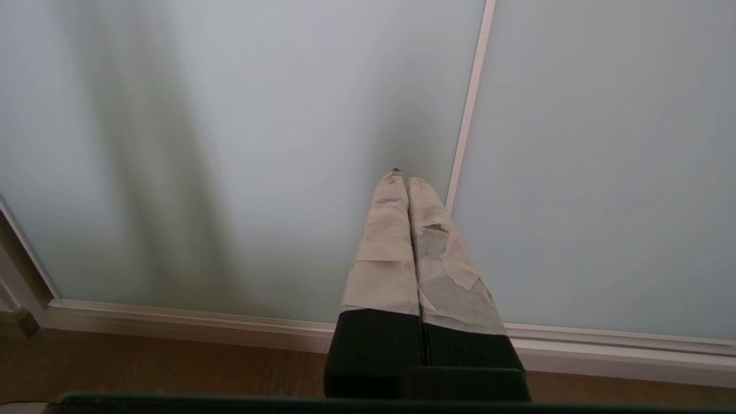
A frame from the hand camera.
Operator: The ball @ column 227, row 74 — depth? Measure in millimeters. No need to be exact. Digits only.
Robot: Not in the image
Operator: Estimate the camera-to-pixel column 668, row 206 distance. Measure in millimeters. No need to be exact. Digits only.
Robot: 553
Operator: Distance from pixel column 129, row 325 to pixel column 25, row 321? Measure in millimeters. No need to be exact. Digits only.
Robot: 203
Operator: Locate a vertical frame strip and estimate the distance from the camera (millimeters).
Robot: column 471, row 103, 486 millimeters
